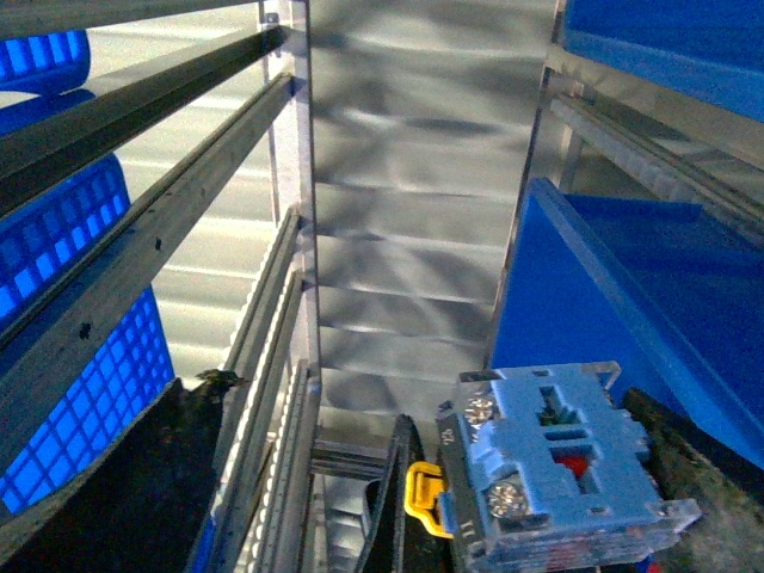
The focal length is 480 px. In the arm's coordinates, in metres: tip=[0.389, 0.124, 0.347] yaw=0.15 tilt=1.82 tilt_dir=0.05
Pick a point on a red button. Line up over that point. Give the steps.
Red button: at (577, 464)
Going straight down, the gripper lands at: (467, 406)
Offset right in the picture ≈ -0.010 m (as if seen from straight overhead; perspective puts the point's pixel right of the landing spot)
Offset up in the picture ≈ 0.001 m
Picture right, in the arm's axes = (cos(yaw), sin(yaw)) = (cos(0.15), sin(0.15)) = (0.989, 0.149)
Picture up, in the arm's axes = (-sin(yaw), cos(yaw)) = (-0.149, 0.989)
Move = offset right × picture right + offset up × picture up = -0.010 × (0.989, 0.149) + 0.001 × (-0.149, 0.989) = (-0.010, -0.001) m
Target = tip + move = (0.389, 0.124) + (-0.010, -0.001) = (0.379, 0.123) m
Distance to move = √((-0.010)² + (-0.001)²) = 0.010 m
Lined up already (within 0.02 m)? 0.010 < 0.02, so yes
